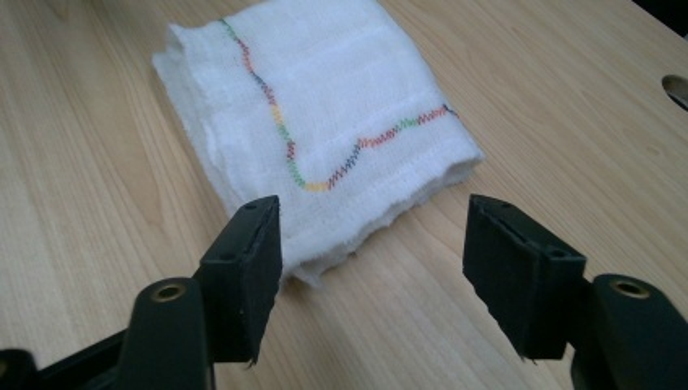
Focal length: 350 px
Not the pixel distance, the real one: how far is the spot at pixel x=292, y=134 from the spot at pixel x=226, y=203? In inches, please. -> Straight line: 1.7 inches.
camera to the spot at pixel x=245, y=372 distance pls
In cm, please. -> It's 13.0 centimetres away.
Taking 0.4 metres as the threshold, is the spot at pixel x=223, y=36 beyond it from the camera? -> No
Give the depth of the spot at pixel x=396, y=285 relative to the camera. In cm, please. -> Maybe 15.9 centimetres.
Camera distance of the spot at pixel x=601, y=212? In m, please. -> I'd say 0.206 metres.
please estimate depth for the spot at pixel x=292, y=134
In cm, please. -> Estimated at 15.9 centimetres.
